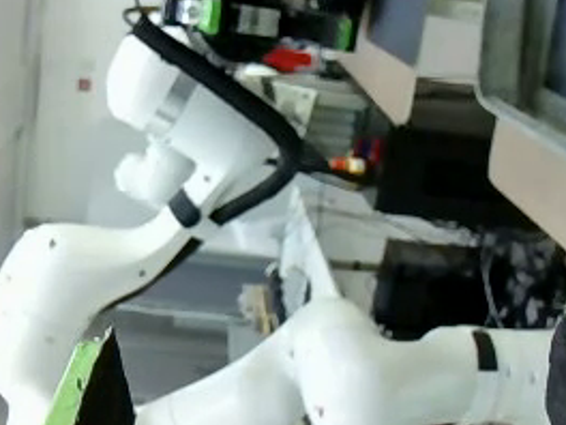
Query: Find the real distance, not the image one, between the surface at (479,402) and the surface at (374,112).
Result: 1.42 m.
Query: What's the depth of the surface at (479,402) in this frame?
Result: 0.84 m.
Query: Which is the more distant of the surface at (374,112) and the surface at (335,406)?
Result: The surface at (374,112).
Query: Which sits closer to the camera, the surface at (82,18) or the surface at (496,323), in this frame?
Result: The surface at (496,323).
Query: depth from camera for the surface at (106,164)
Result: 5.64 m.
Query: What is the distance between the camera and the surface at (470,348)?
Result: 0.85 m.
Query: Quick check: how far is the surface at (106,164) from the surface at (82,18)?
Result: 1.08 m.
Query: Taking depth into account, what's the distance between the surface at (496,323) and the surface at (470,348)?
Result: 2.04 m.
